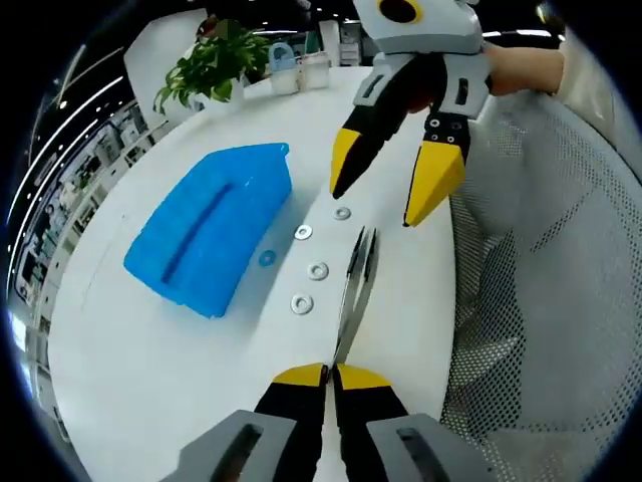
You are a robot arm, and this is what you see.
how far is the spot at pixel <445, 189> from the spot at pixel <216, 298> in real life
Give it in centimeters. Format: JSON
Answer: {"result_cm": 16.1}
how far is the spot at pixel <258, 180> from the spot at pixel <200, 143> in real life
Give it in centimeters. Format: JSON
Answer: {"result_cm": 42.9}
how far is the spot at pixel <318, 286> from the spot at pixel <229, 226> in real life
Give it in centimeters. Format: JSON
Answer: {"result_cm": 7.8}
Distance of the spot at pixel <445, 189> from the lens? Give it in centimeters. Format: JSON
Answer: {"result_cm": 9.2}
Pick the nearer of the spot at pixel <200, 143> and the spot at pixel <229, 226>. Format: JSON
Answer: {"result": "spot at pixel <229, 226>"}
Between the spot at pixel <258, 180> and the spot at pixel <222, 119>, which is at greater depth? Format: JSON
Answer: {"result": "spot at pixel <222, 119>"}
